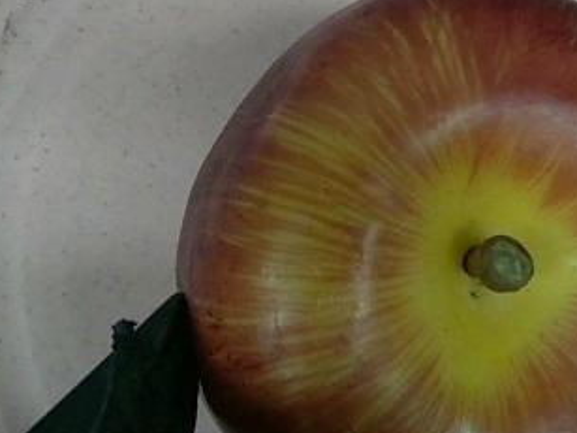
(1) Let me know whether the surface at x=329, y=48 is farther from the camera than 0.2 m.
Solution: Nope
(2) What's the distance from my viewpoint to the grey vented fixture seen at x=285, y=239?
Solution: I can't spot any grey vented fixture.
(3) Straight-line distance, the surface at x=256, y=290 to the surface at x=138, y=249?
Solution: 0.069 m
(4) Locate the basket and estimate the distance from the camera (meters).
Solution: I can't see the basket here.
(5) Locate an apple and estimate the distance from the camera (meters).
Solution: x=463, y=270, 0.084 m
